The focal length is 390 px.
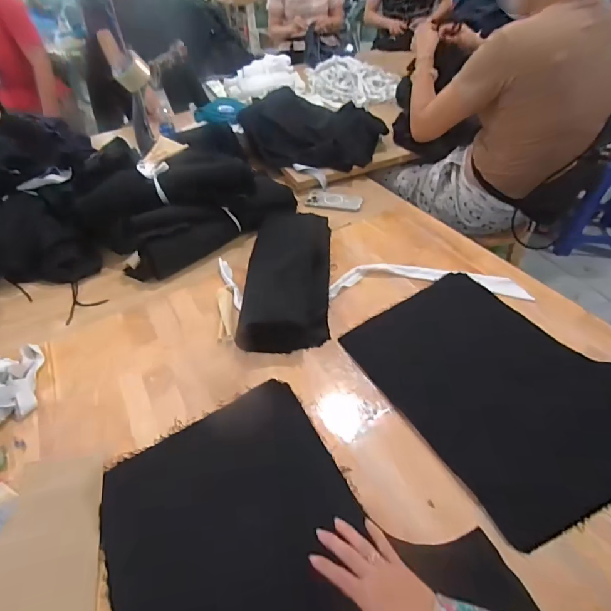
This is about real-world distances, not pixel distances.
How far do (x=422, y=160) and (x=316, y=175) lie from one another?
34.9 centimetres

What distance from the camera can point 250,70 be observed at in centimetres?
155.9

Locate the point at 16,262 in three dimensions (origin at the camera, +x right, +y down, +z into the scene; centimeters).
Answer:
(-74.1, -11.2, 91.9)

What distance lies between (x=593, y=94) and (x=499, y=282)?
0.474 metres

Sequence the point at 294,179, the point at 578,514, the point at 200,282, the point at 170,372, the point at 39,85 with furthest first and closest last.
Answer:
the point at 39,85 > the point at 294,179 > the point at 200,282 > the point at 170,372 > the point at 578,514

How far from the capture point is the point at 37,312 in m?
0.837

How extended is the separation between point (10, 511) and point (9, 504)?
0.011 m

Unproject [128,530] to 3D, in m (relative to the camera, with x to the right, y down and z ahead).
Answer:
(-0.243, 0.301, 0.524)

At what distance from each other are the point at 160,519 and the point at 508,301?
74.9cm

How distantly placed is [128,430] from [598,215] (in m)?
2.456

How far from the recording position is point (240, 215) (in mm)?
999

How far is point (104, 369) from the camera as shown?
2.411 feet

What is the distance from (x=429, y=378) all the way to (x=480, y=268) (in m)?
0.301

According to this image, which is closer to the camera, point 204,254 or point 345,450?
point 345,450

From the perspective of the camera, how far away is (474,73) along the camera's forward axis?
909 millimetres

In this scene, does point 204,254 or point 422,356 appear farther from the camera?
point 204,254

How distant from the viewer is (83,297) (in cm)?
88.1

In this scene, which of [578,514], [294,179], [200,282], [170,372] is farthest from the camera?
[294,179]

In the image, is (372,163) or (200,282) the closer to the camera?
(200,282)

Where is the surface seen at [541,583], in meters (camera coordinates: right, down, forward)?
(0.268, 0.320, 0.510)

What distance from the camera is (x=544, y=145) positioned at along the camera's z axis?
3.238 ft

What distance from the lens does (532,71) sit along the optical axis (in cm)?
87.4

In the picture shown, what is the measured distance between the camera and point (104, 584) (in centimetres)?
50.3
